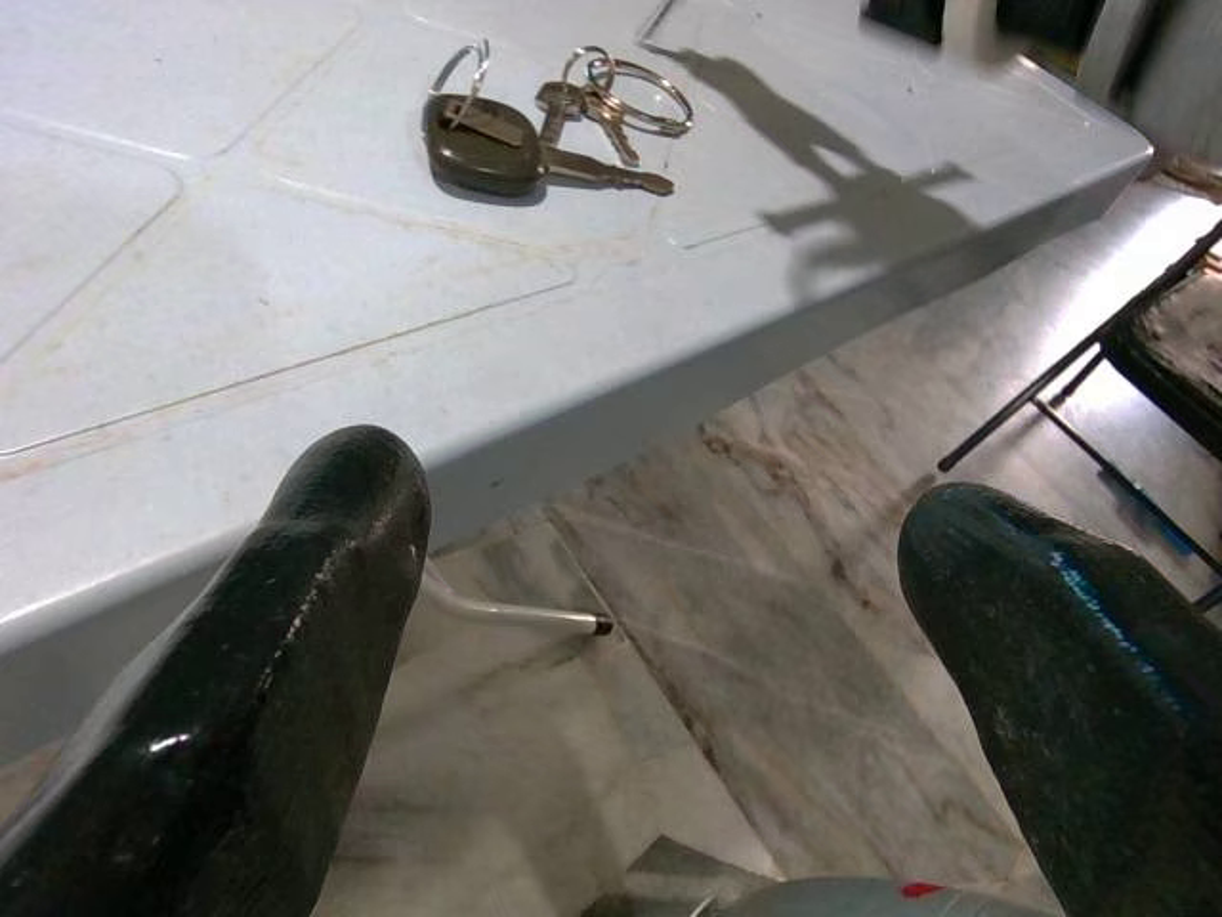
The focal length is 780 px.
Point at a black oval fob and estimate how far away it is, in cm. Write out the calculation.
Position in the image: (472, 161)
Opposite edges: (426, 139), (541, 153)
Size in pixels = sqrt((541 - 426)^2 + (153 - 139)^2) = 116 px
True size ≈ 3.4 cm
Depth = focal length * true size / size in pixels = 780 * 3.4 / 116 = 22.9 cm
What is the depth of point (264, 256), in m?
0.177
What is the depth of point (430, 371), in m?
0.173
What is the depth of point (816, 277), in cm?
25.5
